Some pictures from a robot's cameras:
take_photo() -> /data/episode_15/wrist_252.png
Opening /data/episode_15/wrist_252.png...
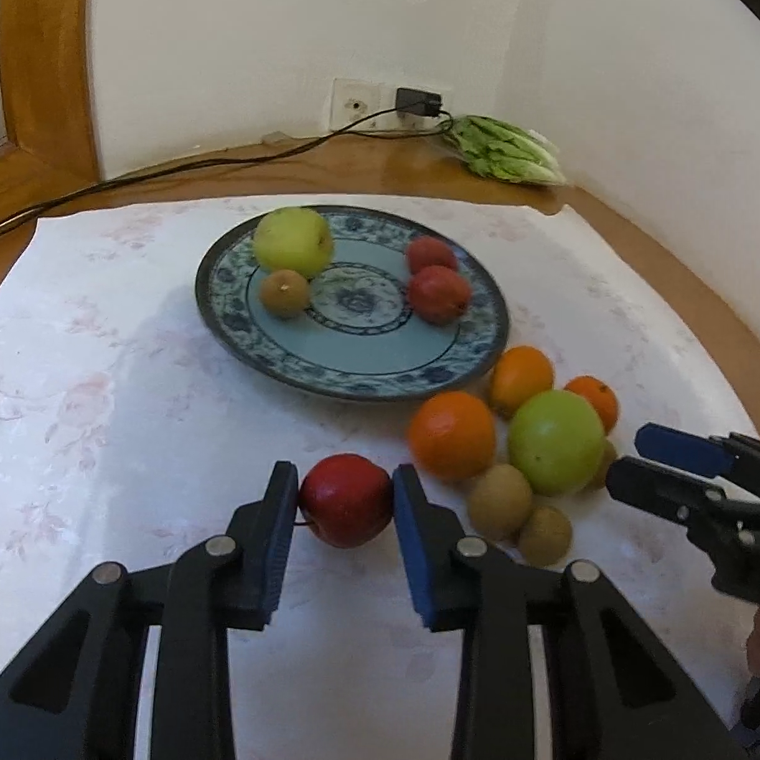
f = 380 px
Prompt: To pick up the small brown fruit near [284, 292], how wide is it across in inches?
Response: 1.0 inches

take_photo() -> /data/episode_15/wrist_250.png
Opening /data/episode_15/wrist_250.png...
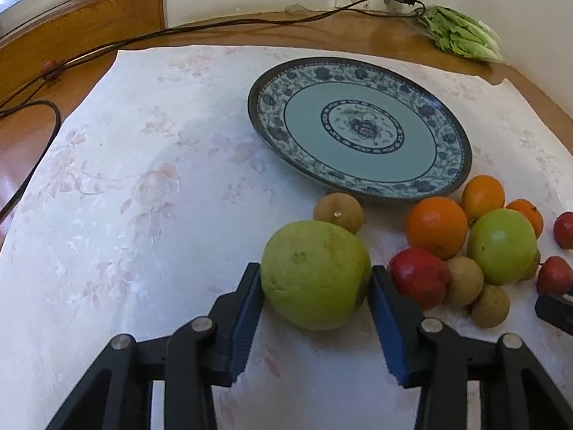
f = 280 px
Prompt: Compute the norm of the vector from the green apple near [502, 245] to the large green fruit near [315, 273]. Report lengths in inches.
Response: 4.0 inches

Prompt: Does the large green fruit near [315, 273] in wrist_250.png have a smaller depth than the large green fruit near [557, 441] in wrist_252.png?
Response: yes

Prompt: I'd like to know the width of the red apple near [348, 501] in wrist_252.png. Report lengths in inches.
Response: 1.1 inches

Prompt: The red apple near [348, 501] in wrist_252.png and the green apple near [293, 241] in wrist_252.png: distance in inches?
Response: 5.4 inches

